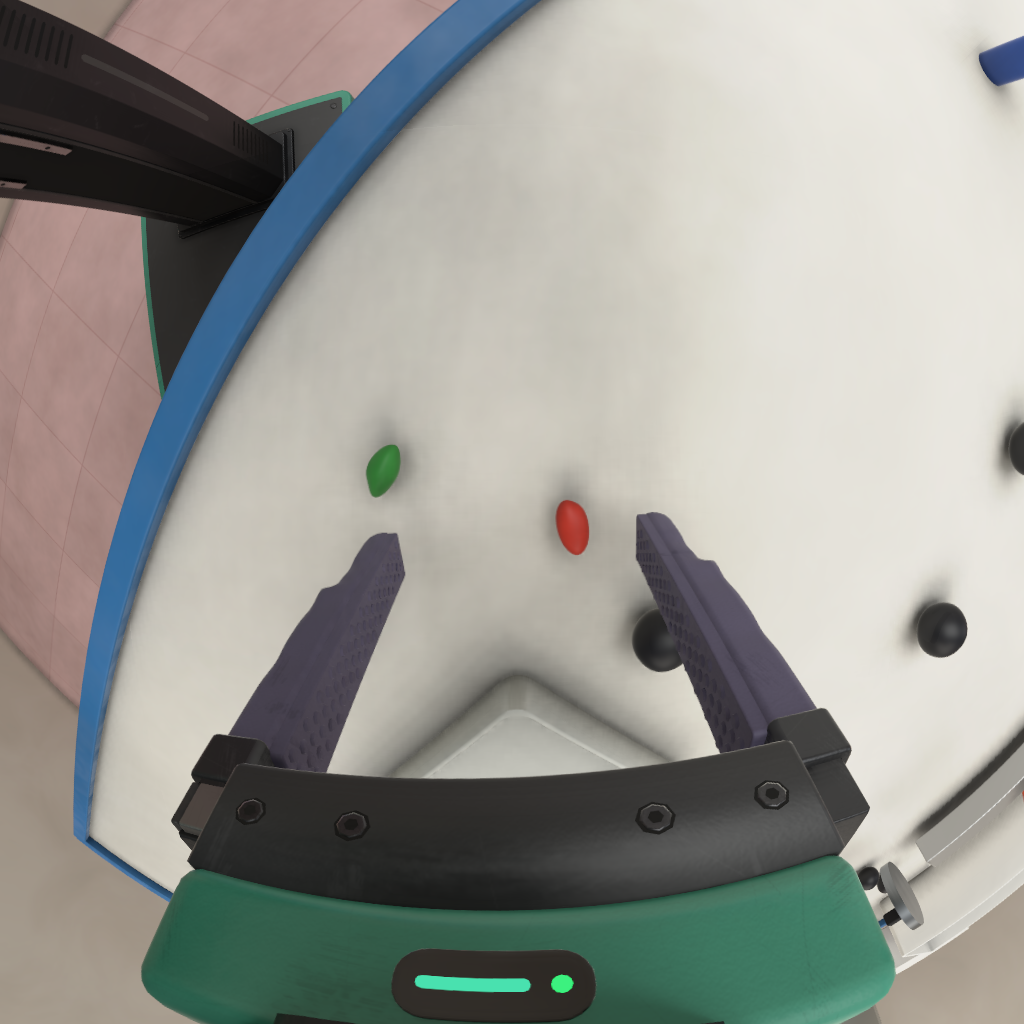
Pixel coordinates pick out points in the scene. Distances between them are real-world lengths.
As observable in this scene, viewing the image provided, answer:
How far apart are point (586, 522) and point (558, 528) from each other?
1.0 centimetres

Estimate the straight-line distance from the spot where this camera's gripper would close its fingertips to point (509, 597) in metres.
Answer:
0.047

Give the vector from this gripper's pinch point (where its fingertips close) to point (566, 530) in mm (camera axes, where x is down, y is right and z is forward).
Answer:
(-5, 18, 9)

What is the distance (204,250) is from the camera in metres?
0.581

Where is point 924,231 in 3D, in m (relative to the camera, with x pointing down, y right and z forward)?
(-0.126, 0.185, 0.141)

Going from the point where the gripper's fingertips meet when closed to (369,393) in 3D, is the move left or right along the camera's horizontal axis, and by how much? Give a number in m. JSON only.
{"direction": "left", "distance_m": 0.056}

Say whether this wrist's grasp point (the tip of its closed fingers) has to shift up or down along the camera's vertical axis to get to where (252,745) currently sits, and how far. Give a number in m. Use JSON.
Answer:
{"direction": "down", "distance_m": 0.030}

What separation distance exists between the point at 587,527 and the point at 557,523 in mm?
11

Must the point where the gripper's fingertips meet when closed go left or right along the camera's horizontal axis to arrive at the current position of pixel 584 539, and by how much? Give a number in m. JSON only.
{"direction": "right", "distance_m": 0.024}

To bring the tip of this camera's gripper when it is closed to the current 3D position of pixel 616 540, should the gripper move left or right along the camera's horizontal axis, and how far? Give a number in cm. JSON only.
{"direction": "right", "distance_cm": 4.0}

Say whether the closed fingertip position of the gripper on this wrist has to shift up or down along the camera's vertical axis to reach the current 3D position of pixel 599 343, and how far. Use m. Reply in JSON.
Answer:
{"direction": "up", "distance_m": 0.072}

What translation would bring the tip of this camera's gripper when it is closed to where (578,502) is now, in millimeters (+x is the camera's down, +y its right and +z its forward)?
(-15, 24, 23)

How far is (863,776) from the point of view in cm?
26.4

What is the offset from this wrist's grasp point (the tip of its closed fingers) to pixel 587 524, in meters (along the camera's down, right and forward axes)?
(-0.007, 0.025, 0.010)

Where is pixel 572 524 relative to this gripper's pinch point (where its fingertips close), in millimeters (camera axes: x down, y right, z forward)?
(-7, 20, 8)

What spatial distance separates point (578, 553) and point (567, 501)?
0.066 ft

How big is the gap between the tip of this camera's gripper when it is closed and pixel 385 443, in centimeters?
6.5

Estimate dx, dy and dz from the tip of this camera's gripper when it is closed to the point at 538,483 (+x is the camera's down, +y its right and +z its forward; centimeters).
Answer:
(-2.2, 0.8, 2.1)

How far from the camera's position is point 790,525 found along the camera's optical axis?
19.3 centimetres

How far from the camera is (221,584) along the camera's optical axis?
210mm
